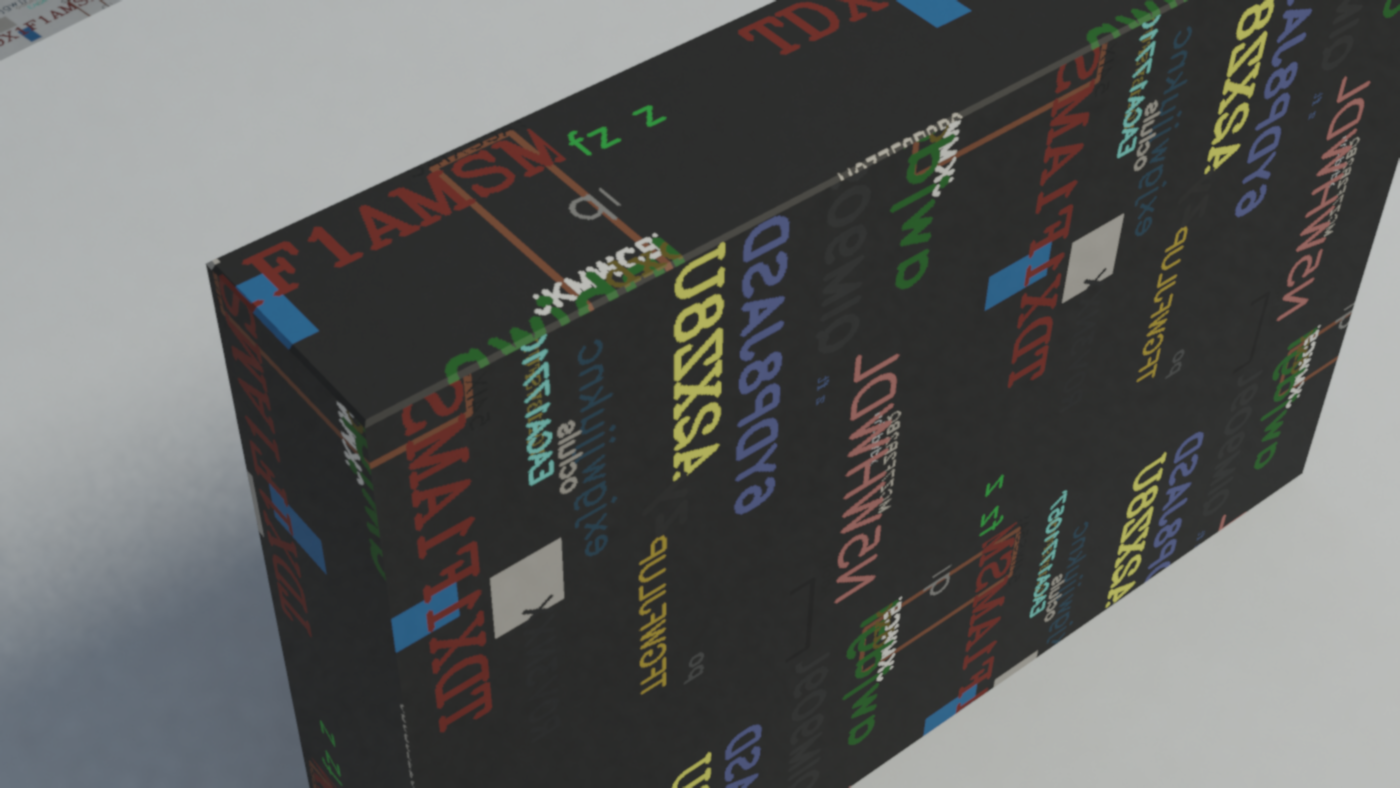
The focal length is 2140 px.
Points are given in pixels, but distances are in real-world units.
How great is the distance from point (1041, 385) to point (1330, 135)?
92mm

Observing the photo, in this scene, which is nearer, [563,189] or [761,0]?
[563,189]

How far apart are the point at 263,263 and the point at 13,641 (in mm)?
236

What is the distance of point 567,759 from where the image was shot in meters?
0.423

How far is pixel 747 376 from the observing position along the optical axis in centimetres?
38.7

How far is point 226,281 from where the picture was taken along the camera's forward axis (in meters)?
0.350

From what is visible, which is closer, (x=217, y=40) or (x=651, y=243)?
(x=651, y=243)

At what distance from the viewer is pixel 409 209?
1.189ft

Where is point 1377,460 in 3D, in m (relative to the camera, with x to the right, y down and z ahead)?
(0.189, 0.019, 0.599)

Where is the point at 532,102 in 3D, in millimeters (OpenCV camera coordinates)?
(-56, -97, 711)

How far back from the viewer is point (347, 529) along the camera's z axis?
0.356 m

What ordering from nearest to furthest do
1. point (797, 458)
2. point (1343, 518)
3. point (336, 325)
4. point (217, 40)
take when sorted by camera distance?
point (336, 325) < point (797, 458) < point (1343, 518) < point (217, 40)

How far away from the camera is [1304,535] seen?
1.898ft

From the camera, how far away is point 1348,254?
0.529 meters

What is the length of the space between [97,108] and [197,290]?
101 millimetres

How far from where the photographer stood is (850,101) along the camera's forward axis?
0.385m

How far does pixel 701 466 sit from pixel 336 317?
81mm

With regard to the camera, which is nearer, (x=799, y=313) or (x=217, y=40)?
(x=799, y=313)

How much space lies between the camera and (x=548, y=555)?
14.88 inches

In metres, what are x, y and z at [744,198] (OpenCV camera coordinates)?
(0.008, -0.033, 0.366)

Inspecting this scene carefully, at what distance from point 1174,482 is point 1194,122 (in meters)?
0.128

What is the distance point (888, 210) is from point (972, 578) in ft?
0.447

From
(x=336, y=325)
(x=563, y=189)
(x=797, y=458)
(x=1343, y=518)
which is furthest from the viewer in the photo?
(x=1343, y=518)
